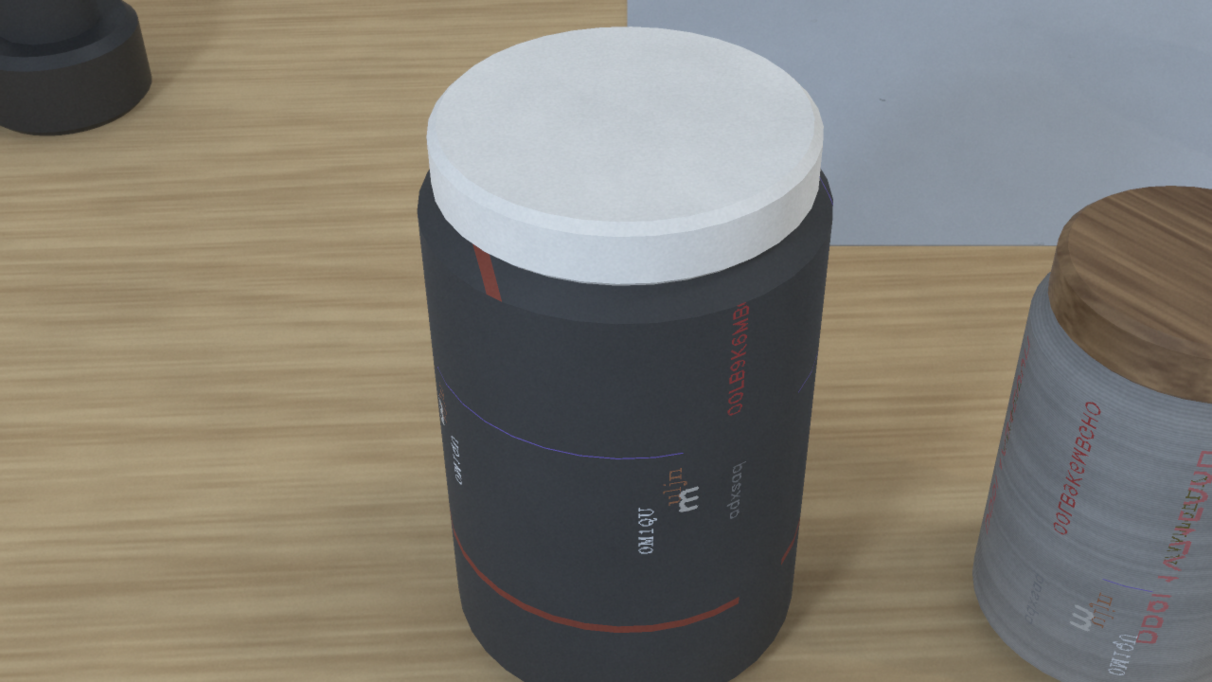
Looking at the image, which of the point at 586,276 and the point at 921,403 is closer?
the point at 586,276

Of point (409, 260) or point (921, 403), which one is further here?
point (409, 260)

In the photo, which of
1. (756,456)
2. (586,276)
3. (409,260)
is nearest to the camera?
(586,276)

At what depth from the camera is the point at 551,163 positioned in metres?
0.287

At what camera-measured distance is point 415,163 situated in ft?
1.840

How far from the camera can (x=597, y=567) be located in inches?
12.78

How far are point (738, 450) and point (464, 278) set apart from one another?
2.75 inches

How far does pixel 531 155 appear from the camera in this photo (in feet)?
0.950

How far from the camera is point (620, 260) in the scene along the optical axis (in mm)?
275

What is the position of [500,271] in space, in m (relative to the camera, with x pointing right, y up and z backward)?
(-0.021, 0.014, -0.287)

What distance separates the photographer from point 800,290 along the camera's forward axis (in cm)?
29.7

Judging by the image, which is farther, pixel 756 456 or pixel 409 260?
pixel 409 260

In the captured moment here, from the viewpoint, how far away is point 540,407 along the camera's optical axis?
0.298m

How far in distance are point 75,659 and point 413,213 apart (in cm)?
21.5

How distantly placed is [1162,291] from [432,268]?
15.4 cm

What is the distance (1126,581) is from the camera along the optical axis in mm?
333

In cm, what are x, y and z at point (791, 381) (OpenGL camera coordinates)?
(4.0, -0.9, -31.2)

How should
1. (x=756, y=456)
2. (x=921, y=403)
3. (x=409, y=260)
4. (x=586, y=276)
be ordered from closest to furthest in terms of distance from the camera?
1. (x=586, y=276)
2. (x=756, y=456)
3. (x=921, y=403)
4. (x=409, y=260)

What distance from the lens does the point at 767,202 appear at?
0.916 feet

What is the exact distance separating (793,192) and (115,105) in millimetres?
382

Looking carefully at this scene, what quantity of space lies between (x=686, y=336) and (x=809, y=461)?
0.519 ft

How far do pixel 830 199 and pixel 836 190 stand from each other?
0.772 ft

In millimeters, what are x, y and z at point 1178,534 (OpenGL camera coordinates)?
(126, -43, -320)
